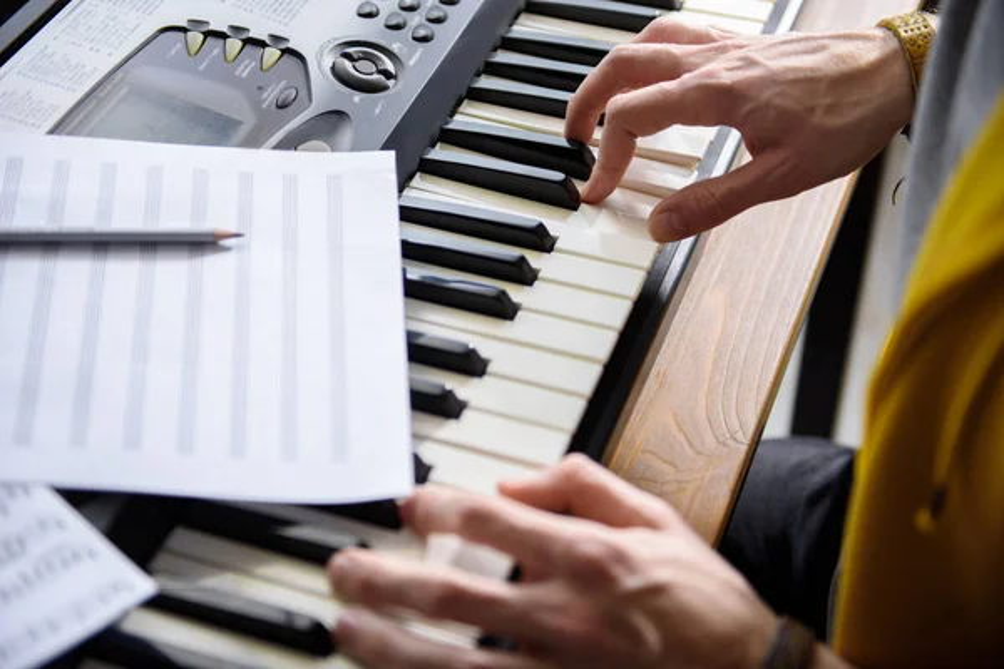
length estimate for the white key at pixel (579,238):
13.1 cm
